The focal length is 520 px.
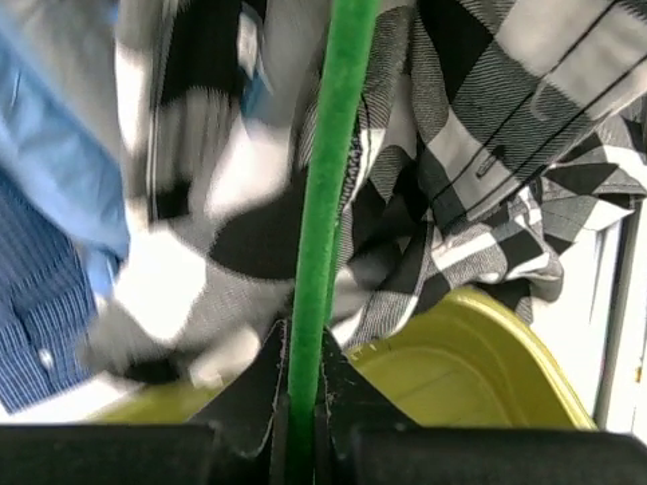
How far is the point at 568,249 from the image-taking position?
1.379 feet

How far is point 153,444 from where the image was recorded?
0.107 ft

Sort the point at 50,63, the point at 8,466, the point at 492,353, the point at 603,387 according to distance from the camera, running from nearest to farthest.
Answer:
the point at 8,466
the point at 50,63
the point at 492,353
the point at 603,387

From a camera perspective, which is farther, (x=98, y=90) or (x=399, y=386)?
(x=399, y=386)

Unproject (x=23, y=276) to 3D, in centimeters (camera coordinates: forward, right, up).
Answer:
(42.0, -24.7, -2.8)

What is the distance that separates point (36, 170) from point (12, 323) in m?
0.22

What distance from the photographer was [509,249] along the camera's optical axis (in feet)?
0.87

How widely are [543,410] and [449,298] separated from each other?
3.11 inches

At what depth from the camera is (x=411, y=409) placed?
1.280 ft

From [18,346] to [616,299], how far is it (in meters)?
0.51

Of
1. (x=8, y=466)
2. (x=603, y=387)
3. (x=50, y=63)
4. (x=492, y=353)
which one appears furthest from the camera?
(x=603, y=387)

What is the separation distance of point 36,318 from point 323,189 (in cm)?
49.0

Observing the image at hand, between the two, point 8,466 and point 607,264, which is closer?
point 8,466

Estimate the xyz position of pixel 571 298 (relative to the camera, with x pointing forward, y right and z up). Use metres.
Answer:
(0.409, 0.194, -0.044)

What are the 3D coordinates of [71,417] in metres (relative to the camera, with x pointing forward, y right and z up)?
(0.465, -0.231, -0.160)

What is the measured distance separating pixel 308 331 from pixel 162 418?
0.27 m

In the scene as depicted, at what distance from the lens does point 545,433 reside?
0.112ft

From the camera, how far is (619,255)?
16.22 inches

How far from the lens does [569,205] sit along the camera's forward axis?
399mm

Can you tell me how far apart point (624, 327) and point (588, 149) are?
13.9 cm

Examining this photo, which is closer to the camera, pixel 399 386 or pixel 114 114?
pixel 114 114

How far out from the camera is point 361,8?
0.221 ft

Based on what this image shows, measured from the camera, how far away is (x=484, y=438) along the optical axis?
3.3 centimetres
